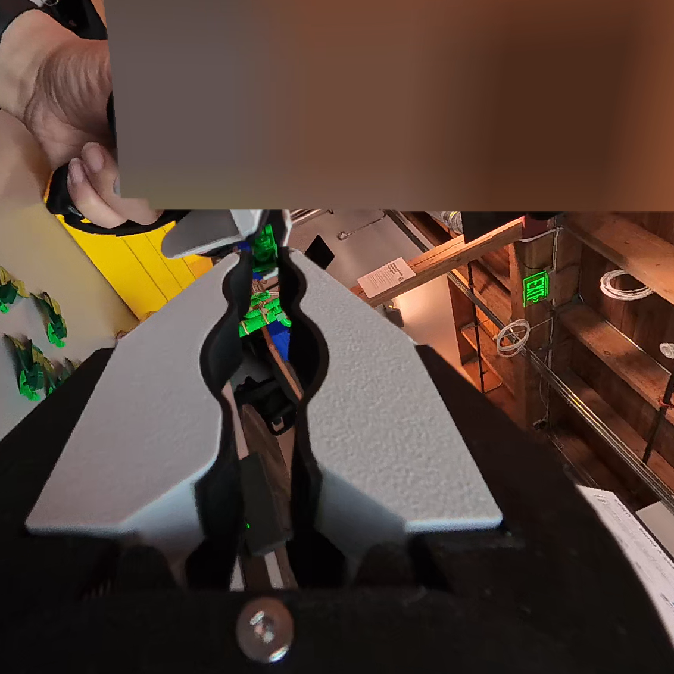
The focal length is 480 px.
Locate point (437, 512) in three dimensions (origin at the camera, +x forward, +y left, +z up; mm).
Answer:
(70, -12, -23)

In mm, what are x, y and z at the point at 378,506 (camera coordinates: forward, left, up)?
(70, -5, -23)

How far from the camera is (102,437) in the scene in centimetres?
7.3

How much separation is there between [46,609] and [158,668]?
0.017 metres

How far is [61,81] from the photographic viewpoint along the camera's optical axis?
21.4cm

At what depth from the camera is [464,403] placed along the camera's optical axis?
88mm

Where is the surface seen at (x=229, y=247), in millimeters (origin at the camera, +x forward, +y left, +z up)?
(190, 46, 38)

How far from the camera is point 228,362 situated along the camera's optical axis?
0.346ft

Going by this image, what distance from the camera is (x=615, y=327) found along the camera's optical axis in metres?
4.904

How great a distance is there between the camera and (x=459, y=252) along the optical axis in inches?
162.88

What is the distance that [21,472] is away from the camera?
0.067m

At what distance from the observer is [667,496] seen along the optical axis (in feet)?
14.237

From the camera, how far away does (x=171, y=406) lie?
0.263 feet
